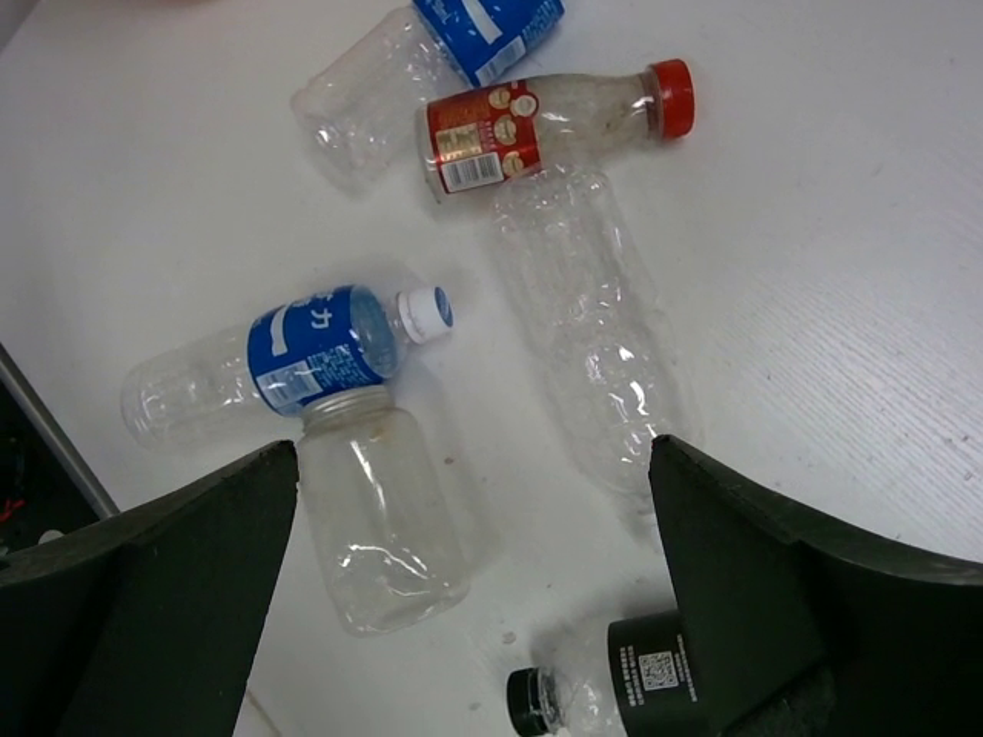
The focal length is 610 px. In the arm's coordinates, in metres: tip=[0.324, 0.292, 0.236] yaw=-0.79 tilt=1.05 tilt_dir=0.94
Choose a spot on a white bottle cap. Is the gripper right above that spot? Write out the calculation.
White bottle cap: at (424, 307)
Where the gripper would land: (582, 459)
Error right in the picture ≈ -0.078 m
Error up in the picture ≈ 0.083 m
Picture right, in the arm's axes = (cos(yaw), sin(yaw)) = (cos(-0.79), sin(-0.79)) = (0.704, -0.710)
Picture up, in the arm's axes = (-sin(yaw), cos(yaw)) = (0.710, 0.704)
Move = error right · picture right + error up · picture up = -0.078 · (0.704, -0.710) + 0.083 · (0.710, 0.704) = (0.004, 0.114) m
New position = tip + move = (0.324, 0.292) + (0.004, 0.114) = (0.328, 0.406) m
Distance to move = √(0.004² + 0.114²) = 0.114 m
Lined up (within 0.02 m)? 0.114 ≥ 0.02, so no
